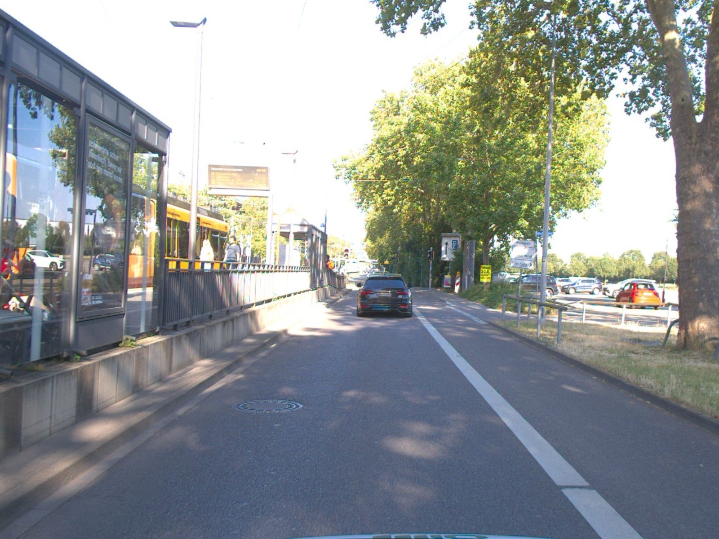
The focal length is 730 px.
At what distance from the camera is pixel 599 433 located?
268 inches

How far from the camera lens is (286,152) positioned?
24.4m

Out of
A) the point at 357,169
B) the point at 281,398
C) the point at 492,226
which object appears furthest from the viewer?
the point at 357,169

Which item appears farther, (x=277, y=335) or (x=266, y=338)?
(x=277, y=335)

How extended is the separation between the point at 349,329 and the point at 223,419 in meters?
11.3

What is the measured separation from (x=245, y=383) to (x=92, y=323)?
277 centimetres

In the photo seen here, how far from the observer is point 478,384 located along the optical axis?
9743mm

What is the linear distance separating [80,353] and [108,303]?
33.5 inches

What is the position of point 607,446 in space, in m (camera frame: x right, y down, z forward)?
(2.17, 1.48, 6.27)

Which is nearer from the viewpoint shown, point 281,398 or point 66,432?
point 66,432

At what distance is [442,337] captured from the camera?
16456mm

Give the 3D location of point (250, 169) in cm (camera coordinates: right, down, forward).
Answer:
(-288, -255, 1944)

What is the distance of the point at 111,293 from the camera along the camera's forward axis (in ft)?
25.1

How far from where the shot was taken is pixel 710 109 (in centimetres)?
1412

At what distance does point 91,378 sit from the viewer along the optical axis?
22.0 ft

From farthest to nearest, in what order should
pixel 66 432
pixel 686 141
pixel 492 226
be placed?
pixel 492 226 → pixel 686 141 → pixel 66 432

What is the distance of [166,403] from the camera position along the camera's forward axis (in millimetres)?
7642

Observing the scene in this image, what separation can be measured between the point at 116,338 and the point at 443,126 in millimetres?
32681

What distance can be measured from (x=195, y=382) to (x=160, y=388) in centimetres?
67

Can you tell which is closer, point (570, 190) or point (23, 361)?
point (23, 361)

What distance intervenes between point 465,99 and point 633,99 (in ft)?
16.6

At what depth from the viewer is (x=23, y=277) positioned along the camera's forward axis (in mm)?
6703

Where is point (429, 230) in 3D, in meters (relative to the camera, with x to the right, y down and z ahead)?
(6.34, -3.37, 65.02)
